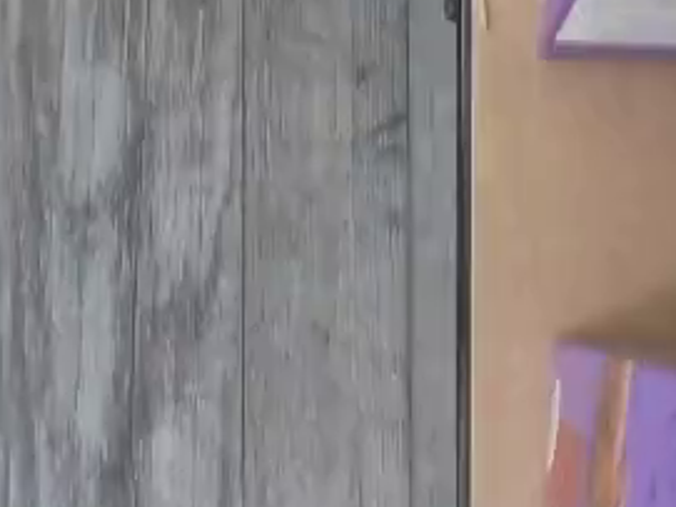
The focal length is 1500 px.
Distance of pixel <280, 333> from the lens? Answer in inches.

roughly 17 inches

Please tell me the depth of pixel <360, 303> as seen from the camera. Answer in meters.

roughly 0.43 meters

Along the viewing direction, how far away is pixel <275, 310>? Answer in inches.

roughly 17 inches

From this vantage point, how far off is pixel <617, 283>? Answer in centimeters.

roughly 36 centimeters

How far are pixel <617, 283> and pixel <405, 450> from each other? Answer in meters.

roughly 0.10 meters

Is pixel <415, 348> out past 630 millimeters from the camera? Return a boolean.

false

